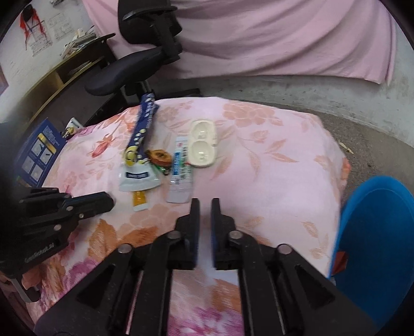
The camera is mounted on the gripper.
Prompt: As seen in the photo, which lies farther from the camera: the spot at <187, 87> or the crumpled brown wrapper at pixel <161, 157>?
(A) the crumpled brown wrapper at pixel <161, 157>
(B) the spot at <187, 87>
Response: (B) the spot at <187, 87>

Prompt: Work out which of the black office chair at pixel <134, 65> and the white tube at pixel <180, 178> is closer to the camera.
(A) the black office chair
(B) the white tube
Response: (B) the white tube

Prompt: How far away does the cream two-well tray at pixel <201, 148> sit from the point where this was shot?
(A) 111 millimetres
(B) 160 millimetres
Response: (B) 160 millimetres

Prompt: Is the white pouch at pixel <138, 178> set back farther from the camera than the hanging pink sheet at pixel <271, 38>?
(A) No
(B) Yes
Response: (A) No

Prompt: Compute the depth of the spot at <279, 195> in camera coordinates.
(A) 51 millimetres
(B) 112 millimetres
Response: (B) 112 millimetres

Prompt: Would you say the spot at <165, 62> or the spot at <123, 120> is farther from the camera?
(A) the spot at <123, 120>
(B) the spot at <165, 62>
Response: (B) the spot at <165, 62>

